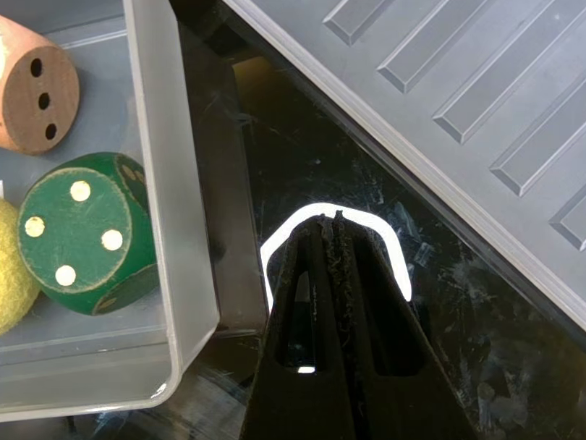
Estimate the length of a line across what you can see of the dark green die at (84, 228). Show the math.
Real span ≈ 5.7 cm
Edge pixels: (74, 159), (97, 314)
Span in the image = √((97 − 74)² + (314 − 159)²) = 157 px
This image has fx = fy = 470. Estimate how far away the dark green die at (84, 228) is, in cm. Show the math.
Distance from the camera = focal length × real span / span in the image = 470 × 5.7 / 157 = 17.1 cm
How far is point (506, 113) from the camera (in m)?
0.19
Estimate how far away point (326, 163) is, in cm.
20.6
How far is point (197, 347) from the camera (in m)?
0.16
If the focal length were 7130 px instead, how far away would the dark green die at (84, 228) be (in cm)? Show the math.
Distance from the camera = focal length × real span / span in the image = 7130 × 5.7 / 157 = 258.9 cm
